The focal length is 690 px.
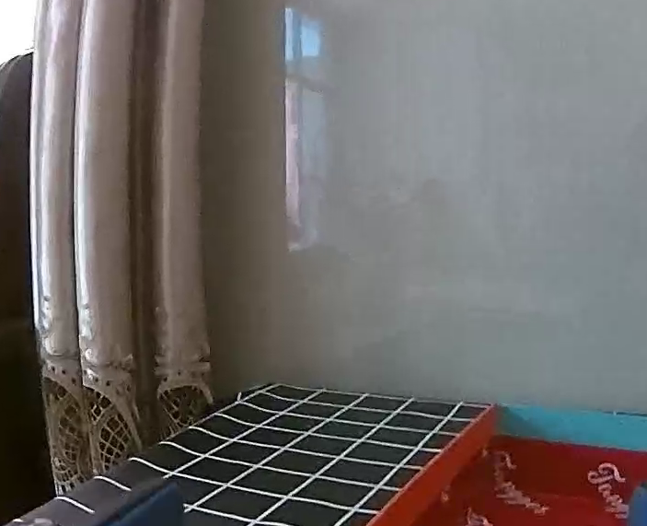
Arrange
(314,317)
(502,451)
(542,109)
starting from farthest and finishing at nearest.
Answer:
(314,317) → (542,109) → (502,451)

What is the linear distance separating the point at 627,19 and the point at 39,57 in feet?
1.935

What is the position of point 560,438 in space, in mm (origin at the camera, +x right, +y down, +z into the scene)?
(143, 106, 390)

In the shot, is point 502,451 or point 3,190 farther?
point 3,190

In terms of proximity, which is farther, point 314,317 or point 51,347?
point 314,317

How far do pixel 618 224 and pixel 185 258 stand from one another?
1.373 feet

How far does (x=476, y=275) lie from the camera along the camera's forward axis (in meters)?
0.639

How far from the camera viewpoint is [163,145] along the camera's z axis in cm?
66.6

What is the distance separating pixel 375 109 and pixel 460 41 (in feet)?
0.356

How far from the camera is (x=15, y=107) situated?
0.741 m

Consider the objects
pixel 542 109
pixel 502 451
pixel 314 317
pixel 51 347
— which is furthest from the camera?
pixel 314 317

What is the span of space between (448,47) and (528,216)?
184 millimetres

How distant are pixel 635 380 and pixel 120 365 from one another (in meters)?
0.487

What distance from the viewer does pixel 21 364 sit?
0.718 meters

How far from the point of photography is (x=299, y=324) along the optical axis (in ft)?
2.376

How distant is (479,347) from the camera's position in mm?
640

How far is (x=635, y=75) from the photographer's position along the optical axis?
0.563 m

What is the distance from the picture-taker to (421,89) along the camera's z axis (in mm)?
655

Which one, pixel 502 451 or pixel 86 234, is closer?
pixel 502 451

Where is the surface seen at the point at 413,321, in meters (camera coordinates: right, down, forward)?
(0.088, 0.057, 0.668)

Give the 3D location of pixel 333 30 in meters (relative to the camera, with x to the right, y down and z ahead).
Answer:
(0.006, -0.243, 0.692)

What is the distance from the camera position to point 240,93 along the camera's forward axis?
0.744 m

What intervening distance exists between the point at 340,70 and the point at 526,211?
239 mm
